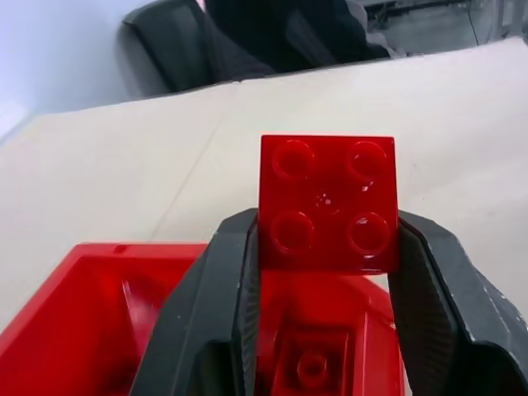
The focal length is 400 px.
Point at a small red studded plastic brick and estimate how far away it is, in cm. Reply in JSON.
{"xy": [327, 204], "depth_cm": 9.2}
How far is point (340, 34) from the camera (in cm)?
83.8
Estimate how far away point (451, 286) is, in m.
0.07
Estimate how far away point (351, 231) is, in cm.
9.0
